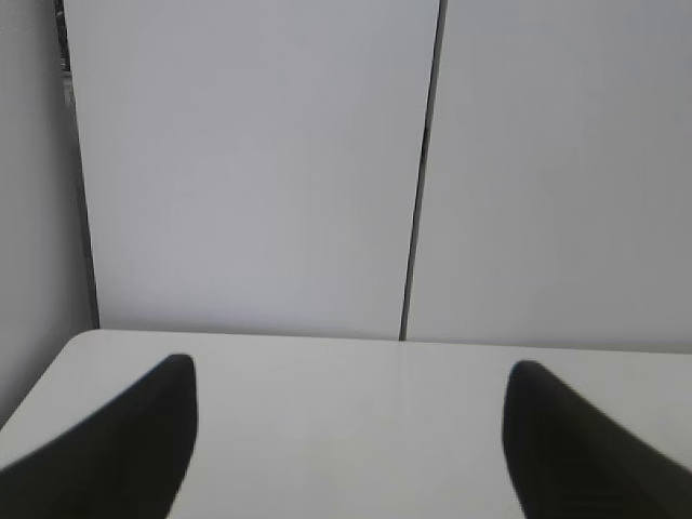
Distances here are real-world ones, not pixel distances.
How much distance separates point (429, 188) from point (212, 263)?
0.889 ft

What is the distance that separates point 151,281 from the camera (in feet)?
2.120

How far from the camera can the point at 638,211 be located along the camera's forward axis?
62.3 centimetres

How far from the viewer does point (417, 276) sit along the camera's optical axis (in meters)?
0.646

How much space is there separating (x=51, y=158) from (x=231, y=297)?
0.824 feet

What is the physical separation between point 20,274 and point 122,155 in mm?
161

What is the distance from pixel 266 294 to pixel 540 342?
0.356 meters

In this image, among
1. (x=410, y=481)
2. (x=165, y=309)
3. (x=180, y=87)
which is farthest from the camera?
(x=165, y=309)

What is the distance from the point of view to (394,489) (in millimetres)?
465

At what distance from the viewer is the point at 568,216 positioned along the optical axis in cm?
62.2

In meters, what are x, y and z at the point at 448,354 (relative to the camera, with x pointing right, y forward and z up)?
(0.125, 0.654, -0.138)

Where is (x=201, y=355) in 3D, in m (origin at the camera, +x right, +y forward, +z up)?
(-0.168, 0.621, -0.132)

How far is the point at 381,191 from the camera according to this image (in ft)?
1.977

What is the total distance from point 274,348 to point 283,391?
3.11 inches

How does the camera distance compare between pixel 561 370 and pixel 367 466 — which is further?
pixel 561 370

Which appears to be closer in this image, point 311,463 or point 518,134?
point 311,463

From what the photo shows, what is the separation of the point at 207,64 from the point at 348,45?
0.145 metres

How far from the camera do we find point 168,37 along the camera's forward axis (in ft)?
1.755

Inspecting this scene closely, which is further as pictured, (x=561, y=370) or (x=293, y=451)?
(x=561, y=370)

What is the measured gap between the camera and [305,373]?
0.603 meters

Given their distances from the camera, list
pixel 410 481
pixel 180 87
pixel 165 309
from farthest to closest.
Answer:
pixel 165 309
pixel 180 87
pixel 410 481

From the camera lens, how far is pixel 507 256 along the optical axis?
2.101 ft

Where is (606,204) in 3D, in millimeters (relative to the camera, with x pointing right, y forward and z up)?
(299, 617, 43)
